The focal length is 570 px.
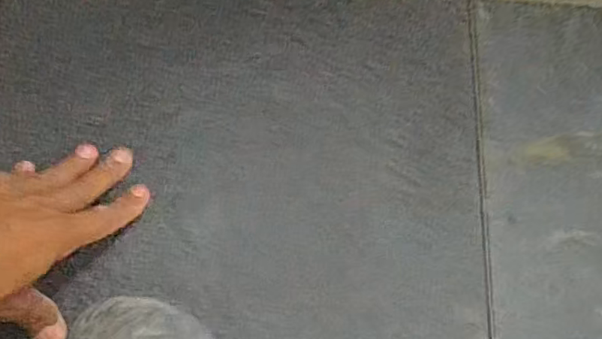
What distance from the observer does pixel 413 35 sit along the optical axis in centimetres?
52.7

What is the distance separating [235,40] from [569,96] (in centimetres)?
27.6

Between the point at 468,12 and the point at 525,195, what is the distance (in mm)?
171

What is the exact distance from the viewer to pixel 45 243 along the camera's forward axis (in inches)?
12.64

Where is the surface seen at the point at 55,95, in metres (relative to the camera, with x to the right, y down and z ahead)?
(-0.197, -0.059, 0.441)

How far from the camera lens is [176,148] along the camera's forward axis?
1.458 ft

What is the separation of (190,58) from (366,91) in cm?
14.5

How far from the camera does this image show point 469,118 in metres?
0.513

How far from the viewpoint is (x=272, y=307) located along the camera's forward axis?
0.417m

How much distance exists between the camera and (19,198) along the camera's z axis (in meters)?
0.332

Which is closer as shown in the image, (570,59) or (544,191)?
(544,191)

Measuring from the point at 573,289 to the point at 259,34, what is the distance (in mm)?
312

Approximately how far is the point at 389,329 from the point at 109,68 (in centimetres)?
29.8

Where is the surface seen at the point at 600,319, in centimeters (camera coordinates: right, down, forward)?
(21.6, 11.5, 46.9)

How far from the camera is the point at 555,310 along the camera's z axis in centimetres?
46.1

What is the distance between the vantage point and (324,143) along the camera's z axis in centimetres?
47.3

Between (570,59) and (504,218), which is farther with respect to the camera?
(570,59)

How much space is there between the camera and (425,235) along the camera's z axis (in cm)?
46.1

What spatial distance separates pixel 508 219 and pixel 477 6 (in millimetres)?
193

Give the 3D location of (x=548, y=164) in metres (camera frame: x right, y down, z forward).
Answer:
(0.187, 0.000, 0.507)

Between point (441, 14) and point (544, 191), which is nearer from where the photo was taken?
point (544, 191)
